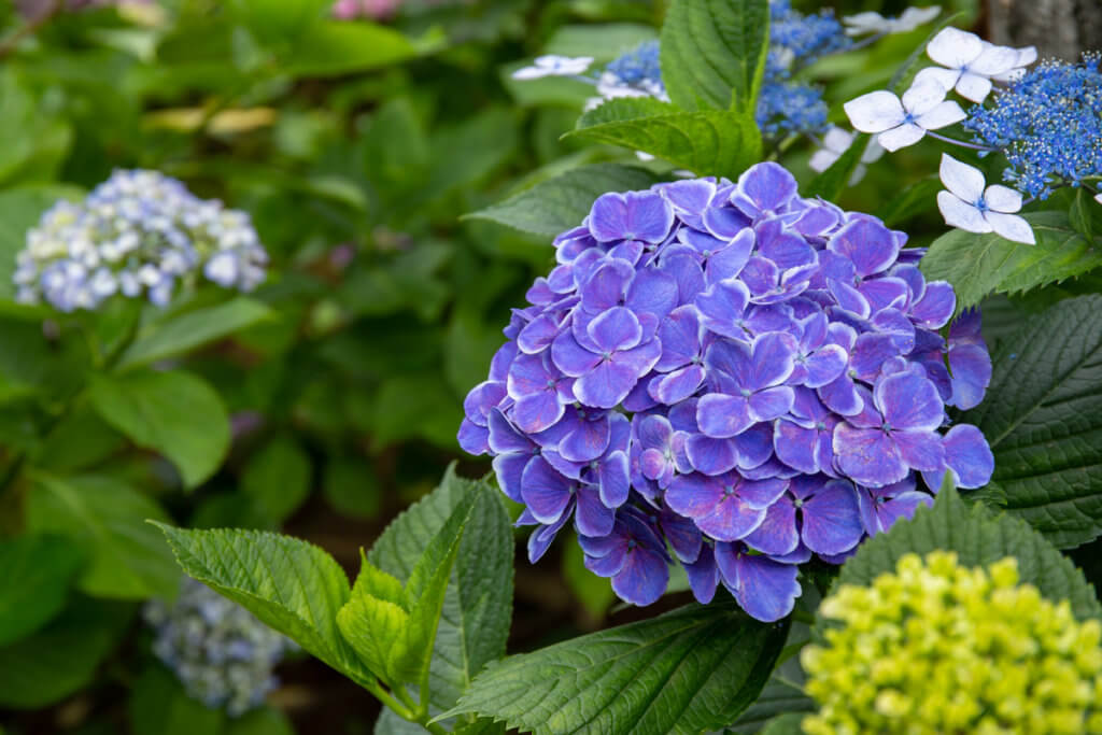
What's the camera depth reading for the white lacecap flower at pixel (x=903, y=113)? 52.0 cm.
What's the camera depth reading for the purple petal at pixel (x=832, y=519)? 46.3 cm.
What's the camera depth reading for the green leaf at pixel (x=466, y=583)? 55.6 cm.
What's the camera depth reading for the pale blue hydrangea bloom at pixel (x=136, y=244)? 74.2 cm.
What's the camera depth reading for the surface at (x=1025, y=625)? 40.0 cm.
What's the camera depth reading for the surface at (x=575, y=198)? 56.8 cm.
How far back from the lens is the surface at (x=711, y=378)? 46.7 cm.
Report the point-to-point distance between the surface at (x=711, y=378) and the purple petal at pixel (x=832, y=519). 5.5 cm.
